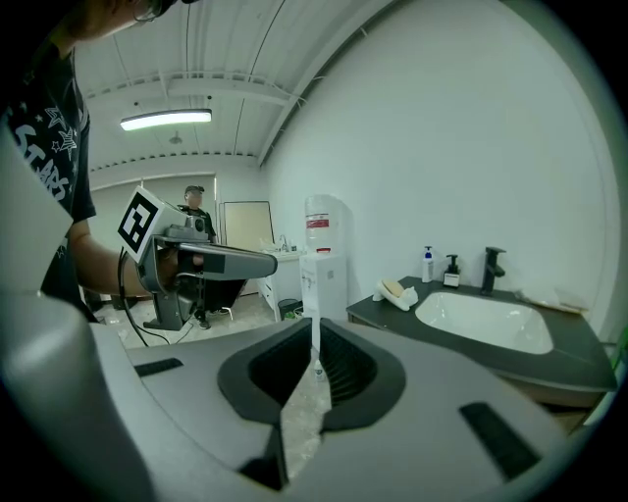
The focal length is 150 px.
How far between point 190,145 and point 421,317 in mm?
3796

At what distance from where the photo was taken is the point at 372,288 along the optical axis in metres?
0.962

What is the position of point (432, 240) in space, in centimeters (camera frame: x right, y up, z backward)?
(57.7, 3.6, -60.8)

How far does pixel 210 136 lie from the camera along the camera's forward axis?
76.17 inches

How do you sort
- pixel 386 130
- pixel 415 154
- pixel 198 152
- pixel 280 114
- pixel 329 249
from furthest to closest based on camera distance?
pixel 198 152, pixel 280 114, pixel 329 249, pixel 386 130, pixel 415 154

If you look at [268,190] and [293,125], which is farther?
[268,190]

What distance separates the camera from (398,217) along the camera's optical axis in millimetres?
754

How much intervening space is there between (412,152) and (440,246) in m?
0.507

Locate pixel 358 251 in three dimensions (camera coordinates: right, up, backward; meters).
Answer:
(0.323, -0.025, -1.041)

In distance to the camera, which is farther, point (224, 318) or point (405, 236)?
point (224, 318)

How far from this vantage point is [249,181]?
2886 millimetres

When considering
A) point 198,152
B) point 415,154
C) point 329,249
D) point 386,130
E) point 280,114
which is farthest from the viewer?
point 198,152

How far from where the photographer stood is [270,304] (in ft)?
5.600

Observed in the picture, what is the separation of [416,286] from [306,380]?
3.200ft

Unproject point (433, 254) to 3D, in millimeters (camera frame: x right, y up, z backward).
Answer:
(585, -32, -609)

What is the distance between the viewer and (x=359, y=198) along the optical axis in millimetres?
981

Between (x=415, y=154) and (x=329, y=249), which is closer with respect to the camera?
(x=415, y=154)

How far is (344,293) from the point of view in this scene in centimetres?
114.6

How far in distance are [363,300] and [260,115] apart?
8.952ft

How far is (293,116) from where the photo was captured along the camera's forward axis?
168.7 cm

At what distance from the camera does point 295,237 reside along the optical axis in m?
1.963

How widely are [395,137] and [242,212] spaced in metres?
2.743

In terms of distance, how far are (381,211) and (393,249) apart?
246 millimetres
